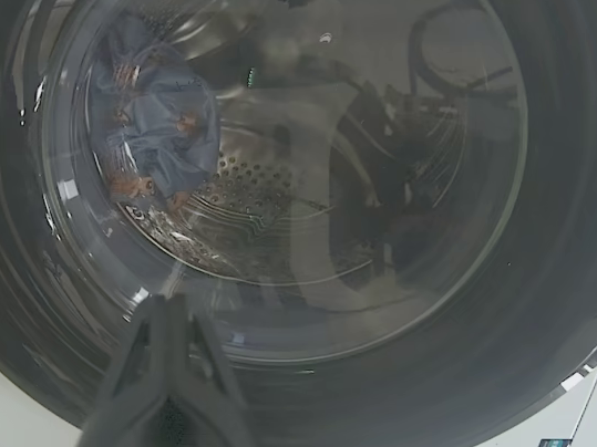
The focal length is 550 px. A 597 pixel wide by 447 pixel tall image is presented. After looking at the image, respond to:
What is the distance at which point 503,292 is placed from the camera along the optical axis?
0.368m

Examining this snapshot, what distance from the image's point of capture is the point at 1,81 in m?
0.284

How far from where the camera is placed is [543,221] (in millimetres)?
349

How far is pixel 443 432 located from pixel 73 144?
0.321m

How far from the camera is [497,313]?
371 mm

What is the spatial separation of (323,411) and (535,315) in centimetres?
15.1

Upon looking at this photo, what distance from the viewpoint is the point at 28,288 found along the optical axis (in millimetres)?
341

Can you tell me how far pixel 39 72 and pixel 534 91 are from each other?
28.7cm

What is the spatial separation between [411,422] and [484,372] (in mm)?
60

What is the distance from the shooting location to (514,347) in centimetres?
37.4

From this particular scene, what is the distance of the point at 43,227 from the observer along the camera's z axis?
0.342 m

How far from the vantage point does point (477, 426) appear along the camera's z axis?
39.0 centimetres

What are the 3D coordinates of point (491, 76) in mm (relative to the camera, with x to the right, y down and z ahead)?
(110, -86, 342)

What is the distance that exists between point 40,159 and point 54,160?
13 millimetres

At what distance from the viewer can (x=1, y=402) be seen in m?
0.435

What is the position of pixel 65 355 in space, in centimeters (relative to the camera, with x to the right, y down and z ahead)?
(-16.5, 9.6, 36.4)

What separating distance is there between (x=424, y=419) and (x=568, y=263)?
139 millimetres

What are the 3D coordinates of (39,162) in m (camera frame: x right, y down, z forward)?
(-0.169, -0.040, 0.329)
